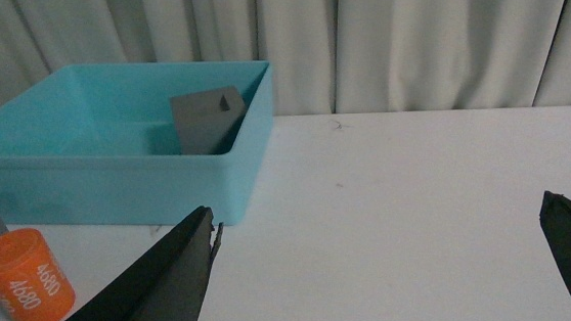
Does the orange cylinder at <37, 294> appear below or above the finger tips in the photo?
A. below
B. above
A.
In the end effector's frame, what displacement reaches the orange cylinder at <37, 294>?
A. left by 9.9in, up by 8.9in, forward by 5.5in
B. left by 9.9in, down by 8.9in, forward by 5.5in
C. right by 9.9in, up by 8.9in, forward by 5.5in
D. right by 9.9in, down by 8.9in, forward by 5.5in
B.
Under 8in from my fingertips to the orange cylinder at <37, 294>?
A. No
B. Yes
A.
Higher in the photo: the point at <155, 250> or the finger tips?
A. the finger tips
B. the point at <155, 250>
A.
